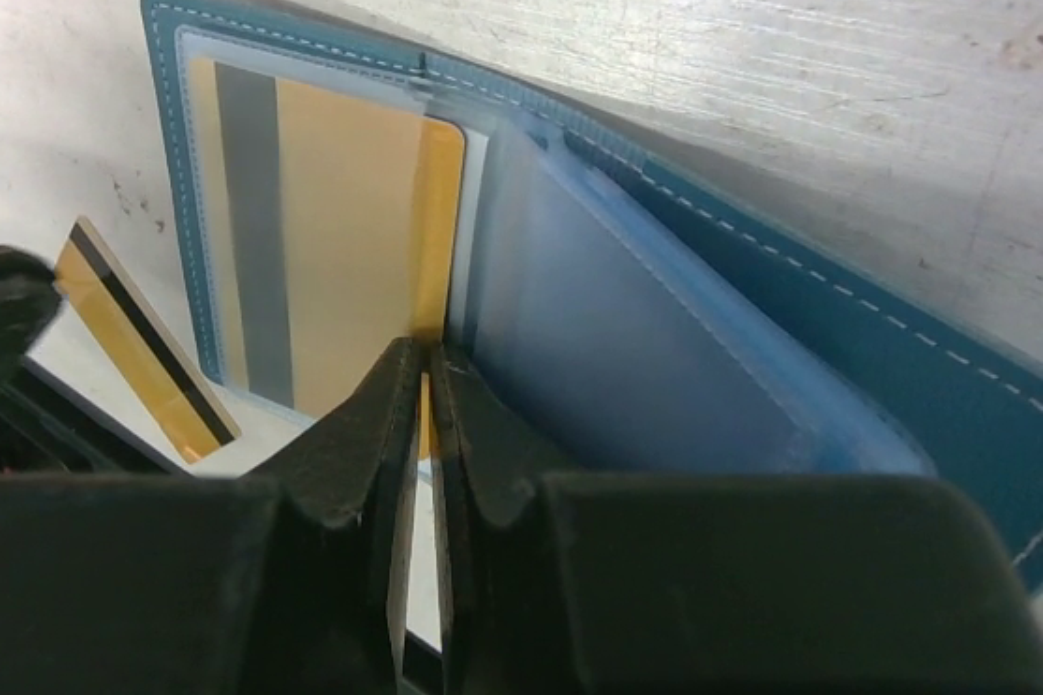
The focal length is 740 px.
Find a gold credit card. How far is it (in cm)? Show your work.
Location: (109, 302)
Edges: (66, 243), (214, 448)
Size in pixels = sqrt((214 - 66)**2 + (448 - 243)**2) = 253 px
True size ~ 8.4 cm
Depth = focal length * true size / size in pixels = 740 * 8.4 / 253 = 24.6 cm
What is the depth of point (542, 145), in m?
0.109
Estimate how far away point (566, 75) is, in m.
0.107
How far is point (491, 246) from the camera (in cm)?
12.4
